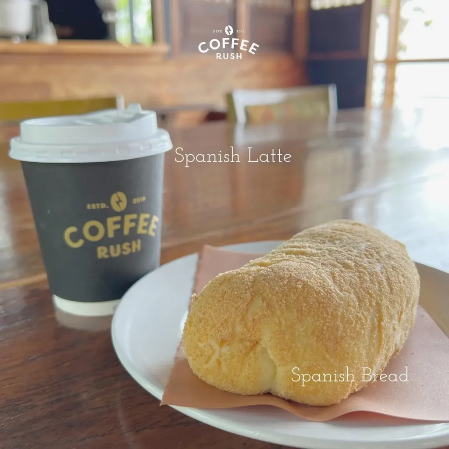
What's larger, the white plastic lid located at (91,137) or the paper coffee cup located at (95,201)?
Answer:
The paper coffee cup.
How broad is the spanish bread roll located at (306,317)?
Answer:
77 mm.
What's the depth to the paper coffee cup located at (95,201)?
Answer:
386 mm.
